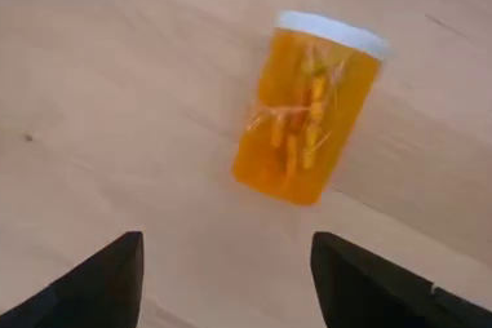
<question>how far do the fingers have to go forward to get to the orange bottle</question>
<answer>Measured along the approach axis, the fingertips are short of the orange bottle by 5.9 cm.</answer>
<question>In the wrist camera, up or down from the end effector centerline, how far is the orange bottle?</question>
<answer>In the gripper frame, the vertical correction needed to align with the orange bottle is 2.6 cm up.</answer>
<question>Does the orange bottle appear on the right-hand side relative to the gripper?</question>
<answer>yes</answer>
